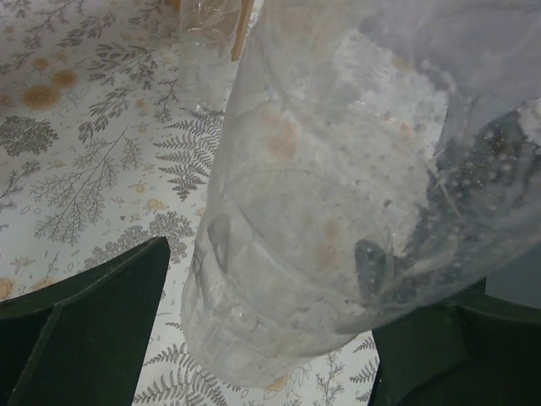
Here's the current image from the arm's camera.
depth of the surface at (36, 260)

about 13.1 inches

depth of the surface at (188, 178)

about 16.5 inches

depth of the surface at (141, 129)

about 17.0 inches

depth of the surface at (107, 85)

about 17.6 inches

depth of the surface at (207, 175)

about 16.9 inches

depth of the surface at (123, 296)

about 4.0 inches

